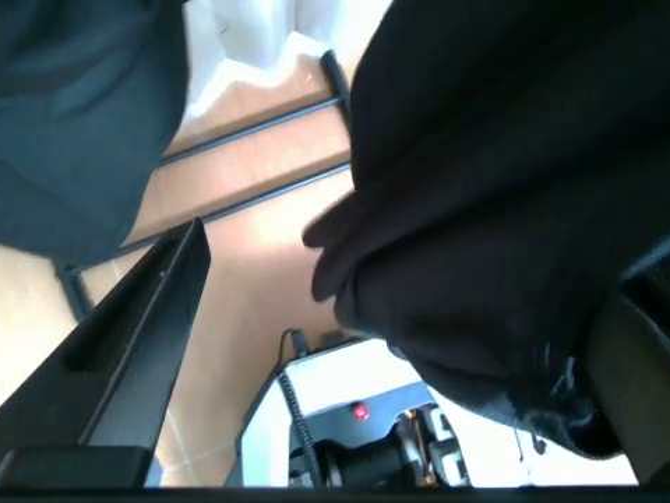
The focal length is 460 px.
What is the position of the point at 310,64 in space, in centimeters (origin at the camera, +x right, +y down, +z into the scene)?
(-6.2, -46.7, 114.4)

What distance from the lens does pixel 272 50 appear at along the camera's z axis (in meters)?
1.00

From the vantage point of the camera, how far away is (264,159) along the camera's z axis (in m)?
1.11

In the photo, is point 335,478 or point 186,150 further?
point 186,150

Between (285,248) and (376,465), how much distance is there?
51.8 cm

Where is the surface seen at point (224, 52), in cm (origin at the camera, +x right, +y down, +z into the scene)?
(-25.1, -45.1, 103.6)

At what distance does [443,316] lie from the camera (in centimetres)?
11.6

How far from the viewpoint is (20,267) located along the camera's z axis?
1.03m

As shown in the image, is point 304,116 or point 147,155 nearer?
point 147,155

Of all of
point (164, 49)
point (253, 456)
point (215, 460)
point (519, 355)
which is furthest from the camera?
point (215, 460)

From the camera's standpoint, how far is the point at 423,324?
0.12 metres

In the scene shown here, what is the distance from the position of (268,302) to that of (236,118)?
45.3cm

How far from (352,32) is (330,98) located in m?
0.16

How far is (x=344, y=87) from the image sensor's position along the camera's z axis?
3.636 ft

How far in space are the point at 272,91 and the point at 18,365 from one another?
84.4 centimetres

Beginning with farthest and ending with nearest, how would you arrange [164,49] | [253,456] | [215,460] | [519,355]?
[215,460]
[253,456]
[164,49]
[519,355]

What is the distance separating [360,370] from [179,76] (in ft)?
1.92

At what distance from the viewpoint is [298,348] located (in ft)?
2.89

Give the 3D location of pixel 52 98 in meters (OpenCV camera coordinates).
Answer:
(-0.219, -0.118, 0.355)

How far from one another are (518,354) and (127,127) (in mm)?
443

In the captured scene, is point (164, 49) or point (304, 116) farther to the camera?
point (304, 116)

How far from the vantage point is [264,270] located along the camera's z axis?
3.583 ft

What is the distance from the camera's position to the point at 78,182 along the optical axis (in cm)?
39.8
